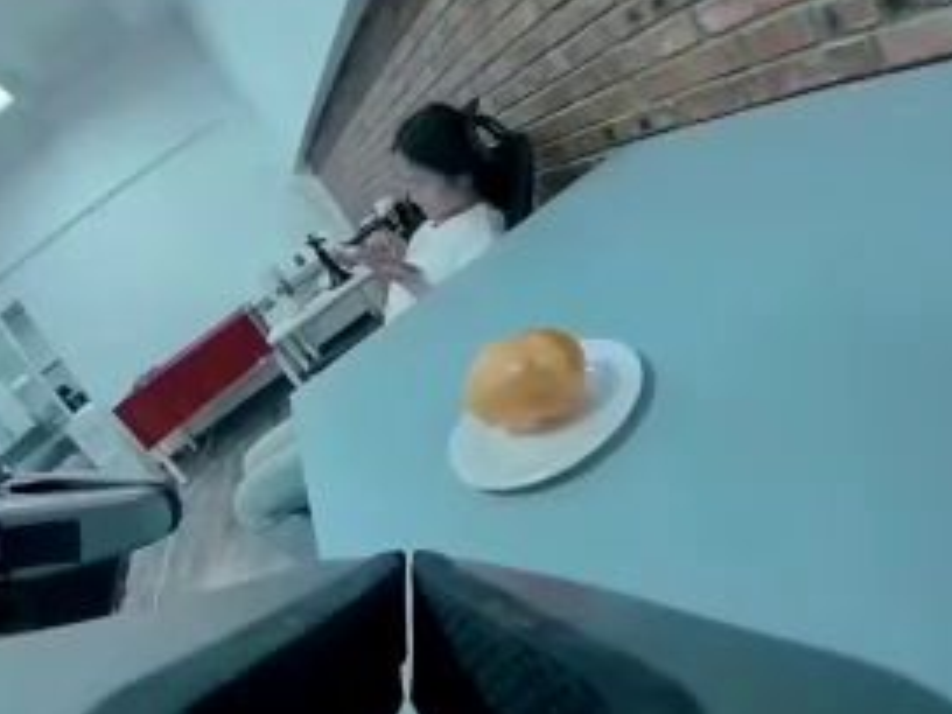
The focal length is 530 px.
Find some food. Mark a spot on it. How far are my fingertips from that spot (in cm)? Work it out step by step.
Where the fingertips would meet: pixel (379, 540), depth ≈ 10.7 cm
Food: pixel (530, 383), depth ≈ 33.5 cm
Ahead = object depth - fingertip depth = 33.5 - 10.7 = 22.8 cm
Right of the fingertips ≈ 8.3 cm
Down from the fingertips ≈ 0.7 cm
Distance = √(ahead² + right² + down²) = √(22.8² + 8.3² + 0.7²) = 24.3 cm
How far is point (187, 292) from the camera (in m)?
3.988
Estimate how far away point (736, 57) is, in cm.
67.8
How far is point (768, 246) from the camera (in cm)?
39.3
